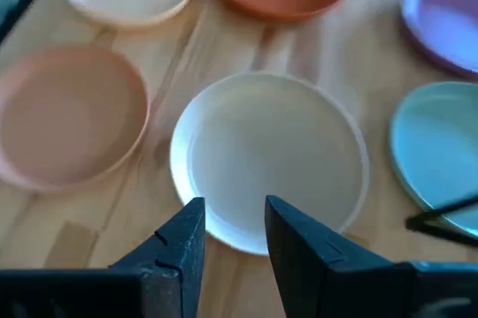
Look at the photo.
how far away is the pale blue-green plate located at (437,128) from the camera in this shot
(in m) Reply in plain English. Close to 0.341 metres.
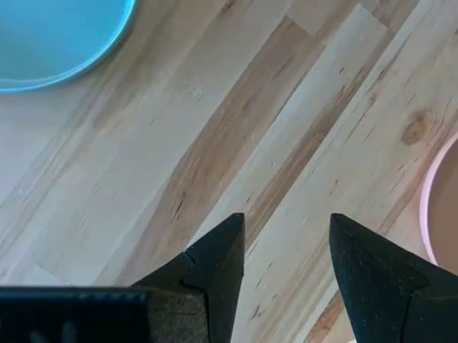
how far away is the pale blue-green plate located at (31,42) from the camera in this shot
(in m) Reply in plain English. Close to 0.227 metres.
